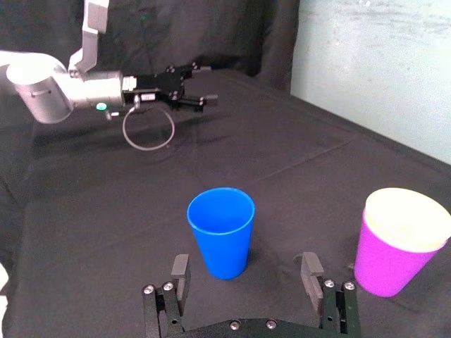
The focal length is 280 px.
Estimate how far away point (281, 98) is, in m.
0.699
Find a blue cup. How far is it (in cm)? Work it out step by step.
Pixel: (220, 214)
Edges: (212, 189), (244, 270)
Apparent span = √((244 − 212)² + (270 − 189)²) = 87 px
Real span ≈ 9.3 cm
Depth = focal length × real span ÷ apparent span = 280 × 9.3 ÷ 87 = 29.9 cm
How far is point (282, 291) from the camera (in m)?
0.279
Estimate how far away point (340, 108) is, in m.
0.933
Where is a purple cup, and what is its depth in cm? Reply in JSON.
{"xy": [397, 244], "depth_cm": 21.6}
